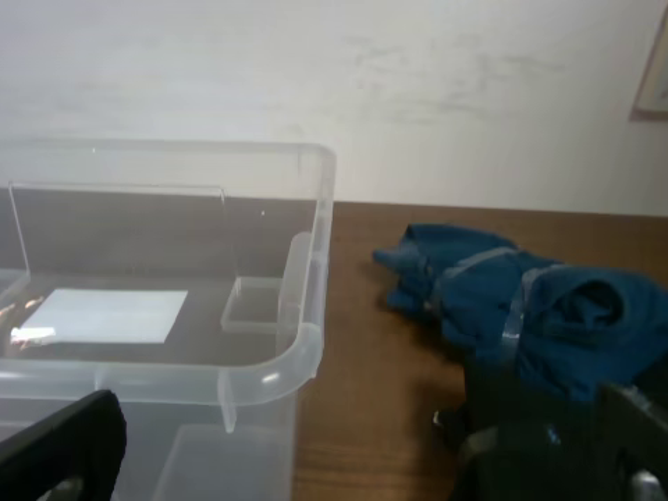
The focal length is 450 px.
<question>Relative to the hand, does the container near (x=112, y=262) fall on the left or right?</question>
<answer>Left</answer>
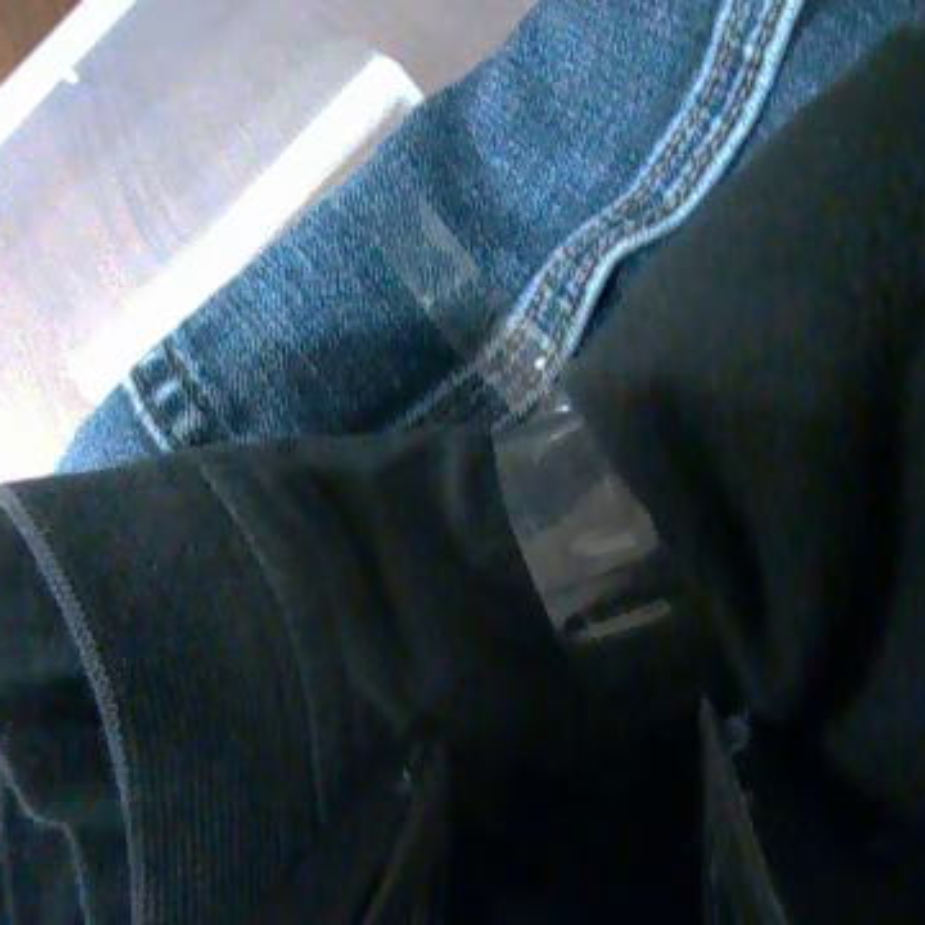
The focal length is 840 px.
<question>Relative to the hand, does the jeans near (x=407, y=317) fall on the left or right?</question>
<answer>Left</answer>
